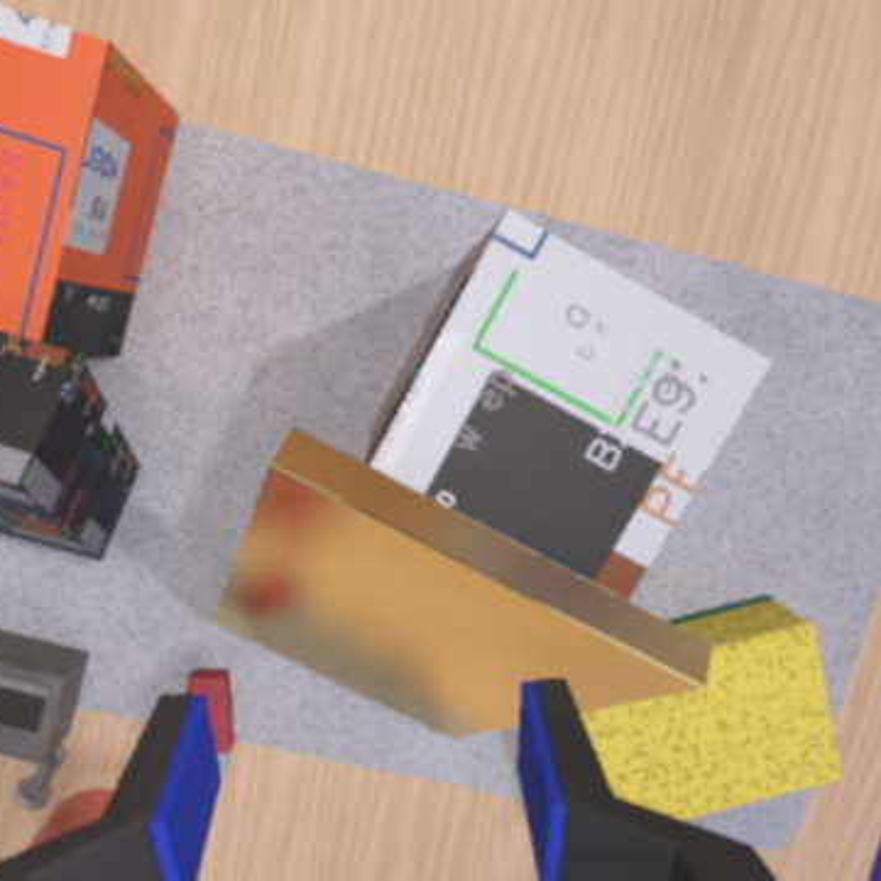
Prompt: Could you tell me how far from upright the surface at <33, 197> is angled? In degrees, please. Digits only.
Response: 90

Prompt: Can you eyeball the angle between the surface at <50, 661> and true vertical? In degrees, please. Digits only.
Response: 1

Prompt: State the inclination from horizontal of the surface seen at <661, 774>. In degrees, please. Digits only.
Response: 0

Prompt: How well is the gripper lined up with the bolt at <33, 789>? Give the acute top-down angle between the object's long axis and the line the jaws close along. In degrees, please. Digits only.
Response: 55

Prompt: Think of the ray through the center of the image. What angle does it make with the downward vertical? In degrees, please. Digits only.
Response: 9

